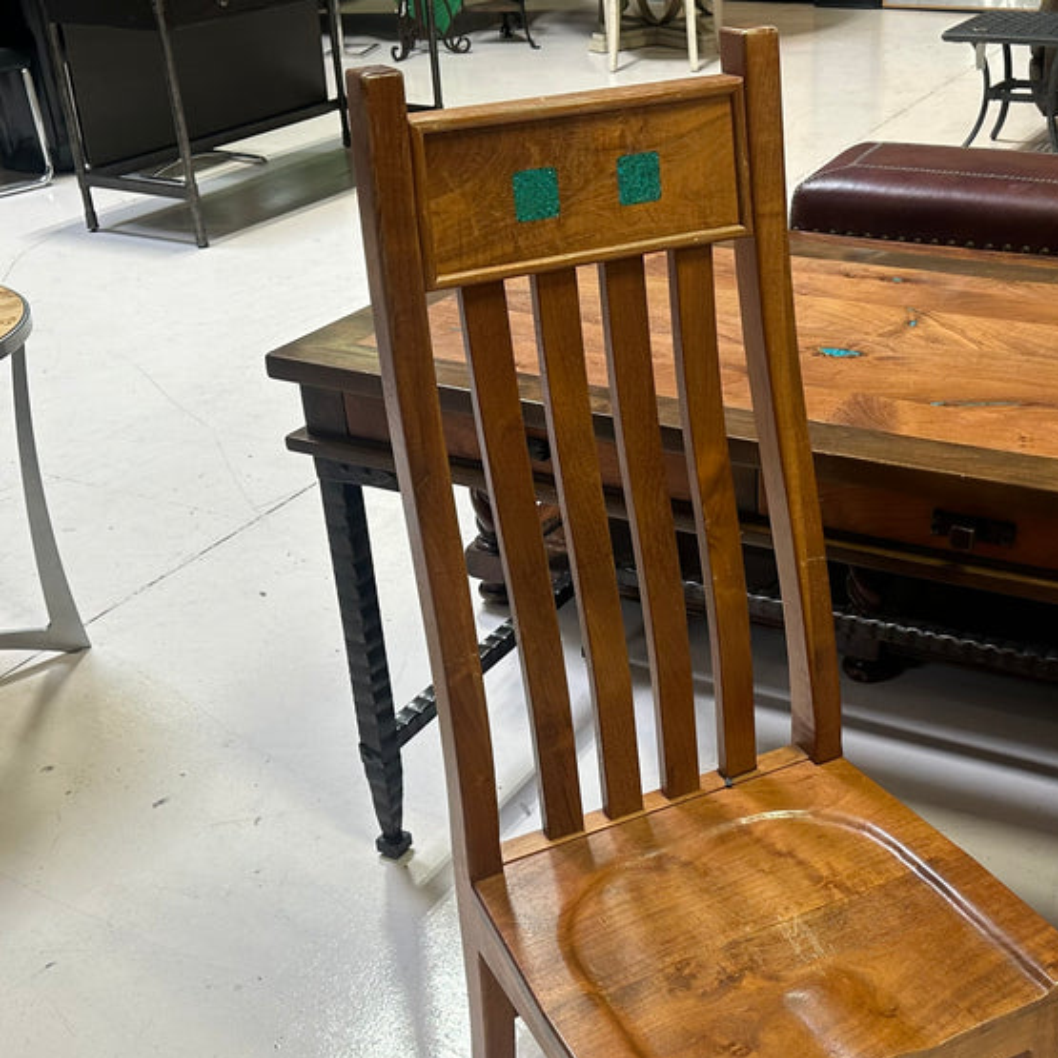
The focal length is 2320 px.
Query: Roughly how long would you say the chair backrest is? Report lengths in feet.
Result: 2.1
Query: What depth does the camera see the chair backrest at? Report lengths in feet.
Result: 6.5
